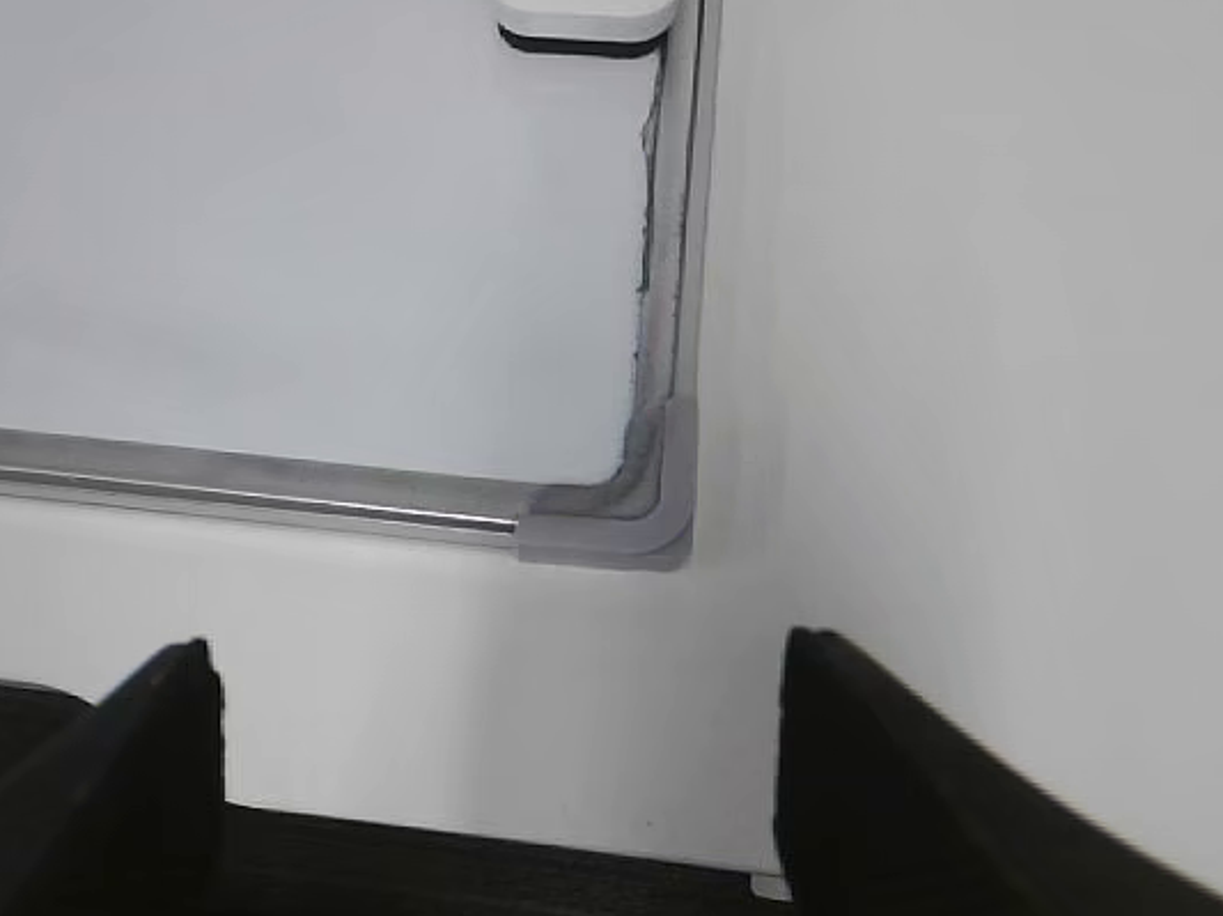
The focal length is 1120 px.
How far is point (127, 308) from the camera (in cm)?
33.7
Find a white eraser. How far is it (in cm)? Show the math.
Pixel: (542, 3)
Endpoints: (499, 6), (675, 6)
Apparent size = 675 - 499 = 176 px
Actual size ≈ 5.5 cm
Distance = focal length * actual size / apparent size = 1120 * 5.5 / 176 = 35.0 cm
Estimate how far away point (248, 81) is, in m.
0.362
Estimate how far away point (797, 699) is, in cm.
11.2
